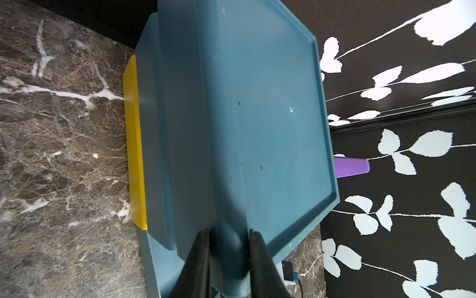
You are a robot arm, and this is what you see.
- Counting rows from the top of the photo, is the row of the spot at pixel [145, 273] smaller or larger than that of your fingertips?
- The row number is larger for the spot at pixel [145, 273].
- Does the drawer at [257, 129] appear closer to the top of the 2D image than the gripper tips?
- Yes.
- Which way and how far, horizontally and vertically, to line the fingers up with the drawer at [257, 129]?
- Jog 1.7 centimetres right and 4.2 centimetres up.
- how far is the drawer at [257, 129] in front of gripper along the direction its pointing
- 5.1 centimetres from the fingertips.
